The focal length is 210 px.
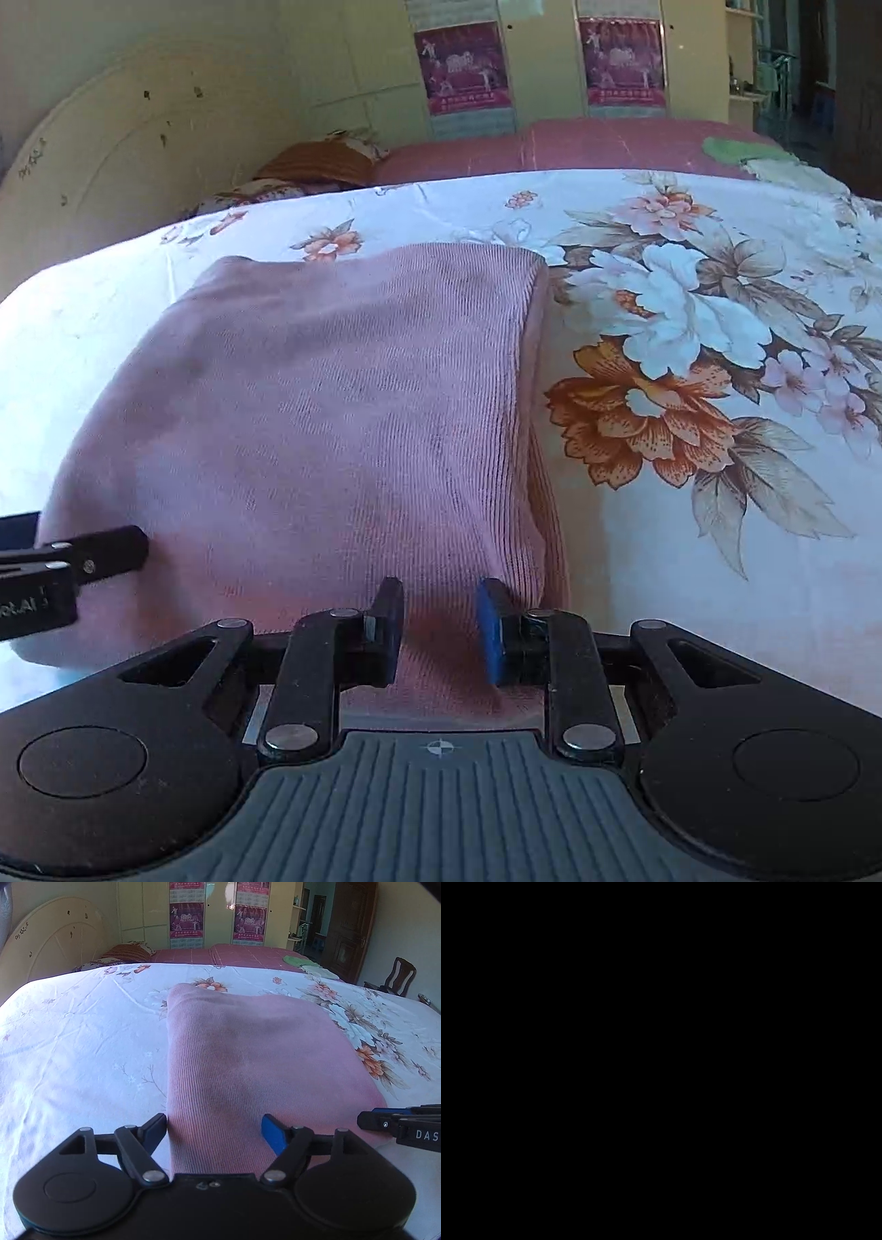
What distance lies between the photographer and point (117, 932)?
67.19 inches

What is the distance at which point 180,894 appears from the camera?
1633mm

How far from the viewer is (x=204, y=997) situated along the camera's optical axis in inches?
10.01

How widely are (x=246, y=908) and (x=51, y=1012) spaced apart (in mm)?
2450

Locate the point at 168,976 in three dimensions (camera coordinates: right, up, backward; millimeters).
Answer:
(-102, 200, -407)

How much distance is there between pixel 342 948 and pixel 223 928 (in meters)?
2.029

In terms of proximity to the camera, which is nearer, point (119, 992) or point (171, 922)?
point (119, 992)

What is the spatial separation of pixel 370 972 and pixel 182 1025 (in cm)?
331.0

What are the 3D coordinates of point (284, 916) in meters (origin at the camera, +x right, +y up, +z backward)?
(0.873, 1.912, -1.946)

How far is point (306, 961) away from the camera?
4.767ft

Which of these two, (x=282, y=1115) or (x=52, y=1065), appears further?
(x=52, y=1065)

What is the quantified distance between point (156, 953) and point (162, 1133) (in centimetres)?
196.8

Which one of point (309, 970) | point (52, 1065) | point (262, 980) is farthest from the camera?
point (309, 970)

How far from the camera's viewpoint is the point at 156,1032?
27.5 centimetres

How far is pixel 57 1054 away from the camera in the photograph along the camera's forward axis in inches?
8.88

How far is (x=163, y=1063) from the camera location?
236 millimetres

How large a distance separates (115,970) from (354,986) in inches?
27.12

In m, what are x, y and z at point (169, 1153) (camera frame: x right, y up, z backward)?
(-0.040, -0.073, -0.163)

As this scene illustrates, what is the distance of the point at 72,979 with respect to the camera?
0.383m

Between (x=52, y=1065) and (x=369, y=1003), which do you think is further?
(x=369, y=1003)

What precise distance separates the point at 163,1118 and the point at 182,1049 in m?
0.068

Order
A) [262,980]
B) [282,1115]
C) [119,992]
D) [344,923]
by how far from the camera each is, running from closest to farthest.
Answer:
[282,1115], [119,992], [262,980], [344,923]

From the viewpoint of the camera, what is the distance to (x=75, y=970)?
0.969 m
